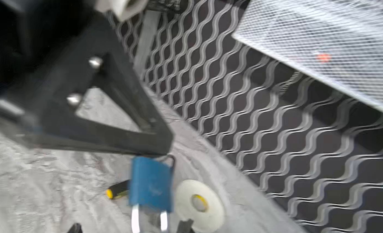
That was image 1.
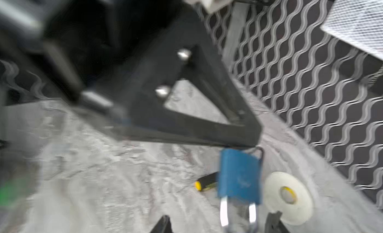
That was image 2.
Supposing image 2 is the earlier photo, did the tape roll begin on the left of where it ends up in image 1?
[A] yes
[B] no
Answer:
B
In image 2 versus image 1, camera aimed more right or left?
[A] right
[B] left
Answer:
B
